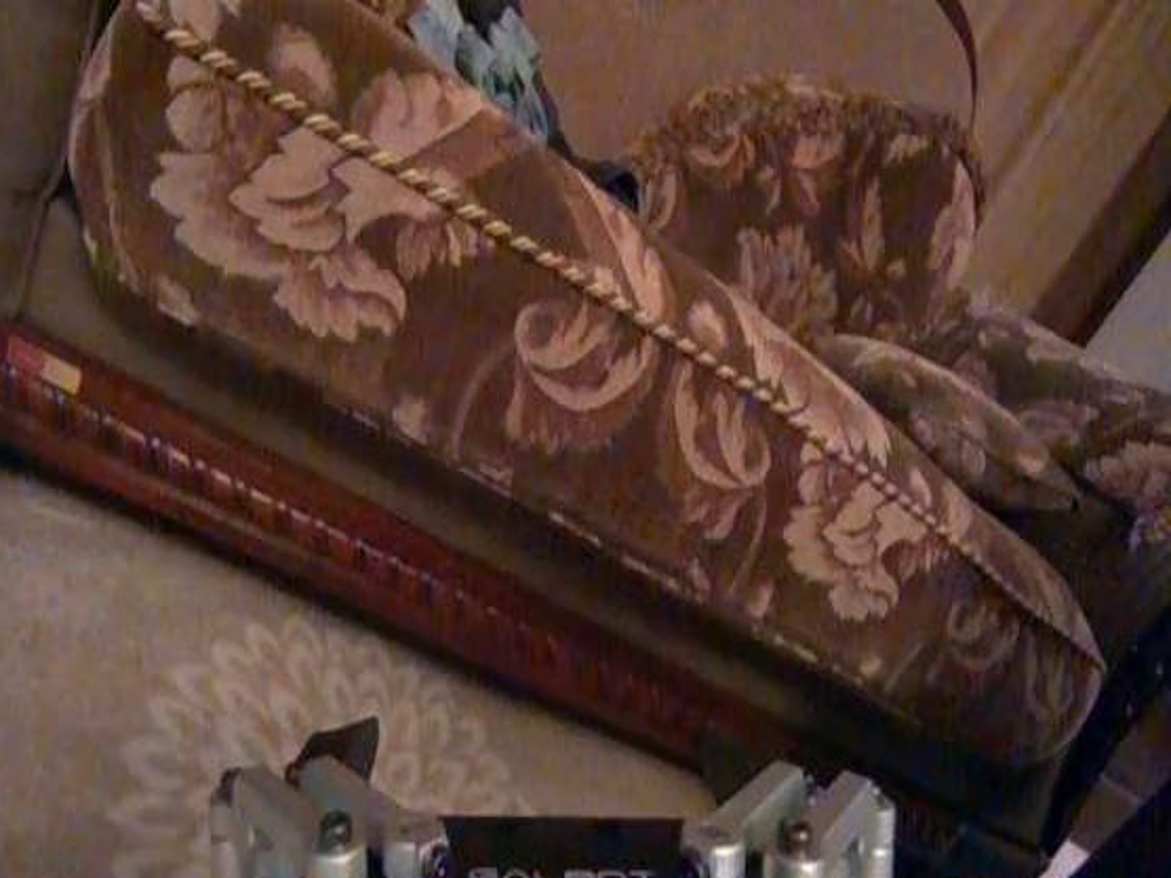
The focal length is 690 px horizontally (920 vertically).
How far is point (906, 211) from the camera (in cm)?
132.9
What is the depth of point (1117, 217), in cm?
254.5
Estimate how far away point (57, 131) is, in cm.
51.9
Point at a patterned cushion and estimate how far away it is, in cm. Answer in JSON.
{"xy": [359, 226], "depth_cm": 51.7}
